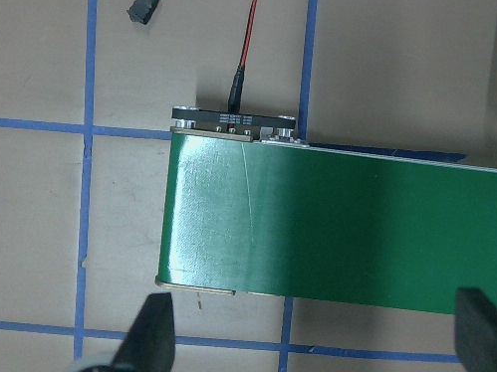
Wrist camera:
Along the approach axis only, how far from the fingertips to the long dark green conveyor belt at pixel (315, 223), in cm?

28.7 cm.

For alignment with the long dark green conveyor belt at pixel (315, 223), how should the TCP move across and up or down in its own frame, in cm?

Move 2.5 cm right and 6.2 cm down.

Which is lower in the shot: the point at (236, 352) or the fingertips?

In the shot, the point at (236, 352) appears lower than the fingertips.

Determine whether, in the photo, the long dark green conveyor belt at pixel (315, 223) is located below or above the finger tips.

The long dark green conveyor belt at pixel (315, 223) appears above the finger tips in the photo.

